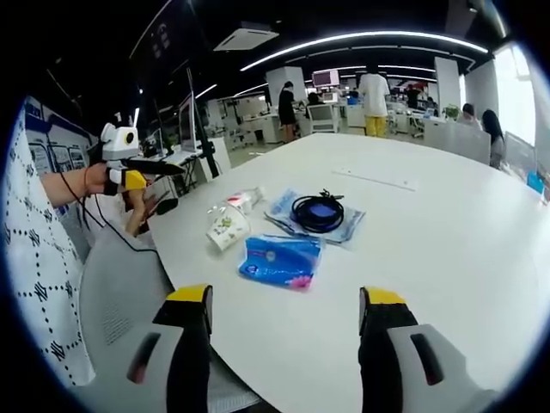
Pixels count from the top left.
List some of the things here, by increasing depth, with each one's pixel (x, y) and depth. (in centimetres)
1. blue tissue pack: [292, 262]; 29.5 cm
2. white paper cup: [230, 225]; 35.4 cm
3. coiled black cable: [323, 213]; 39.6 cm
4. clear plastic bottle: [245, 200]; 44.5 cm
5. computer monitor: [186, 123]; 62.7 cm
6. computer monitor: [330, 77]; 278.0 cm
7. gray office chair: [323, 119]; 279.5 cm
8. computer monitor: [332, 97]; 308.6 cm

